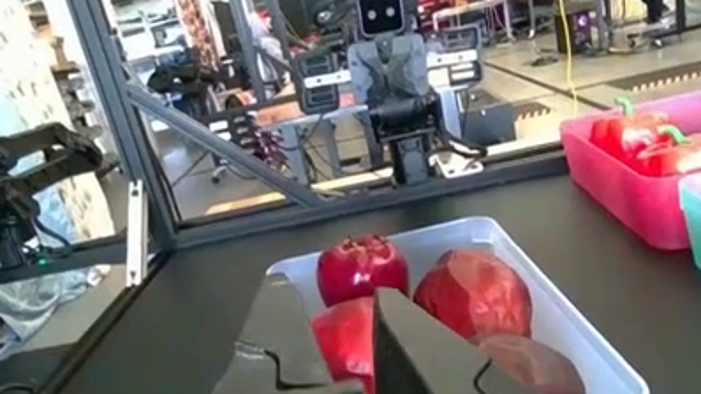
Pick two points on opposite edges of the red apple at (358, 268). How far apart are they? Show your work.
Physical size: about 6.7 cm
Edge pixels: (318, 274), (405, 262)
Apparent size = sqrt((405 - 318)^2 + (274 - 262)^2) = 88 px
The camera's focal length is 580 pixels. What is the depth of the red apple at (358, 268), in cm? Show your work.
Distance = focal length * physical size / apparent size = 580 * 6.7 / 88 = 44.2 cm
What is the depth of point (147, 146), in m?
0.80
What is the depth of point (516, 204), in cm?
67.4
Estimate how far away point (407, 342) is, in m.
0.08
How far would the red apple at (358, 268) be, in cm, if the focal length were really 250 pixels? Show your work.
Distance = focal length * physical size / apparent size = 250 * 6.7 / 88 = 19.0 cm
